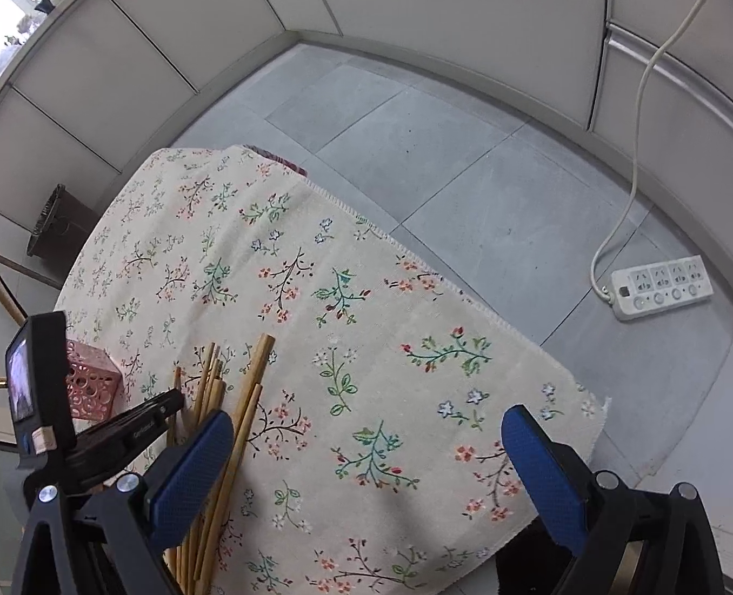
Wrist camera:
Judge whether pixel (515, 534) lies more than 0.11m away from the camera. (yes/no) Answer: yes
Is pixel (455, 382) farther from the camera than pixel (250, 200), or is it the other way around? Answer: pixel (250, 200)
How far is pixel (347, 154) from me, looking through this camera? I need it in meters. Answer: 0.661
